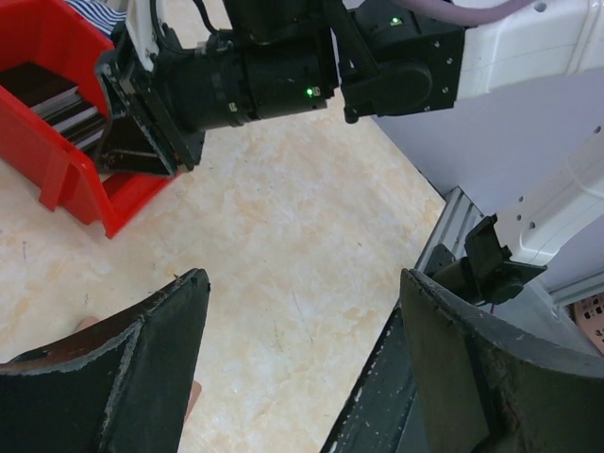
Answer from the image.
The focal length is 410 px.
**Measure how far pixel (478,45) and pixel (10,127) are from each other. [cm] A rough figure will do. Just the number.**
32

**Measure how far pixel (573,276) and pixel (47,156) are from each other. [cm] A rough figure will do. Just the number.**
89

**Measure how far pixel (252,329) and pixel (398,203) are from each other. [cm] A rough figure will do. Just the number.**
37

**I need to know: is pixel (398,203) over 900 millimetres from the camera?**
nope

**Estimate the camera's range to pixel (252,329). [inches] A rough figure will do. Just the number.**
15

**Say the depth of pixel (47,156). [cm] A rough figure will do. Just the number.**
29

